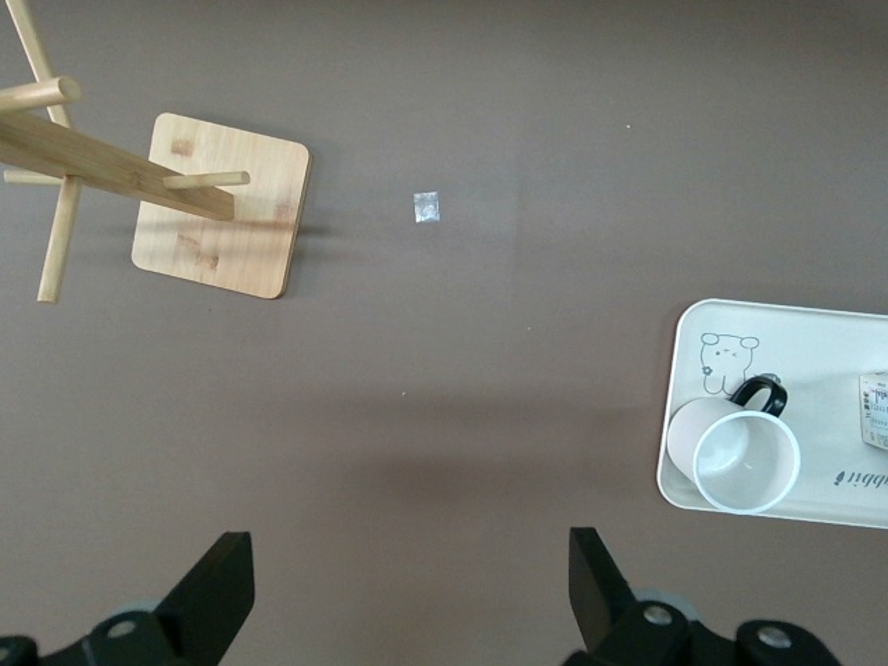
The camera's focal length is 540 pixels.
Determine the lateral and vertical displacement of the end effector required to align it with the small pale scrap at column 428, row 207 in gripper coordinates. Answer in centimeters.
Go 1.1 centimetres left and 16.2 centimetres up.
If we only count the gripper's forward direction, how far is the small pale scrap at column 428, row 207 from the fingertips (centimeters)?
Around 39.7 centimetres forward.
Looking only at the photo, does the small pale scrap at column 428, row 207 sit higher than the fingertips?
Yes.
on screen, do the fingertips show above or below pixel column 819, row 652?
In the camera image, the fingertips are above pixel column 819, row 652.
